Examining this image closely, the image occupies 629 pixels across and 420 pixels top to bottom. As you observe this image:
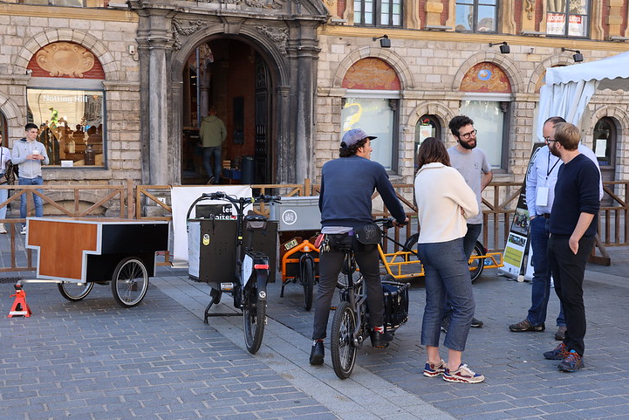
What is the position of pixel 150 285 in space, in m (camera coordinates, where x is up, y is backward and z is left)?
(-0.93, -9.97, 2.03)

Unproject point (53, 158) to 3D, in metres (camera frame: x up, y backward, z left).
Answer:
(1.09, -17.02, 5.51)

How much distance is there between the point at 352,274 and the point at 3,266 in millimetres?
6379

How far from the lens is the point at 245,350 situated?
6.91 m

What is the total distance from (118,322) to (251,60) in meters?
14.6

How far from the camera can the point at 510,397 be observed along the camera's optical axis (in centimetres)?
564

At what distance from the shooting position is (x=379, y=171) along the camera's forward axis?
635 cm

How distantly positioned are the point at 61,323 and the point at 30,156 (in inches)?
256

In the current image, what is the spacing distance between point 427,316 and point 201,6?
1274 centimetres

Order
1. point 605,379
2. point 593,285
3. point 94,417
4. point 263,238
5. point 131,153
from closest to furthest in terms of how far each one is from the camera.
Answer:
1. point 94,417
2. point 605,379
3. point 263,238
4. point 593,285
5. point 131,153

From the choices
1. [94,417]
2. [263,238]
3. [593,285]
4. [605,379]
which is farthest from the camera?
[593,285]

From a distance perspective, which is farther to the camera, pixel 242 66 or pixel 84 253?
pixel 242 66

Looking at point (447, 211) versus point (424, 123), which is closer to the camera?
point (447, 211)

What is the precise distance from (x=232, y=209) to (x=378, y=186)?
3.42 meters

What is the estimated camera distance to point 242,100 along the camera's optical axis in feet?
73.4

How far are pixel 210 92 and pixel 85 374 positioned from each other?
68.9 feet

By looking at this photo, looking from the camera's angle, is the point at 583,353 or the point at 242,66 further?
the point at 242,66

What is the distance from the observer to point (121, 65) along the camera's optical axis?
17054mm

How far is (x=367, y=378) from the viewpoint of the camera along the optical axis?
6096mm

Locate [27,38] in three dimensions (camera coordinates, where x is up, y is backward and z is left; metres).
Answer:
(3.45, -16.28, 5.80)

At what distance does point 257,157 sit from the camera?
808 inches

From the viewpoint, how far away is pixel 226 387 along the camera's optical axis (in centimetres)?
582

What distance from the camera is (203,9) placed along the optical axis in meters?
17.3
